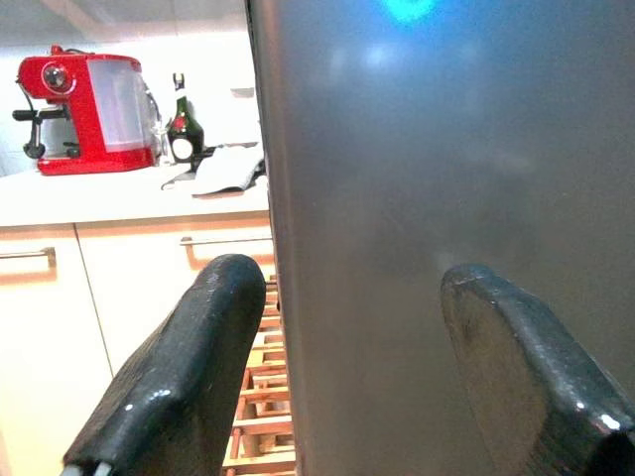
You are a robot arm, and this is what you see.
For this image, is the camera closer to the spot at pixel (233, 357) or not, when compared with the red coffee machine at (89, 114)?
Yes.
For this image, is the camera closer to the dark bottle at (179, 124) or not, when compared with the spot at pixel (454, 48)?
No.
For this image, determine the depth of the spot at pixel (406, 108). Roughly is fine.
22cm.
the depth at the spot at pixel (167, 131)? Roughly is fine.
107cm.
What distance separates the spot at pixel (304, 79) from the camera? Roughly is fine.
22cm.
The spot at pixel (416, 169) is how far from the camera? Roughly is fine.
23cm.
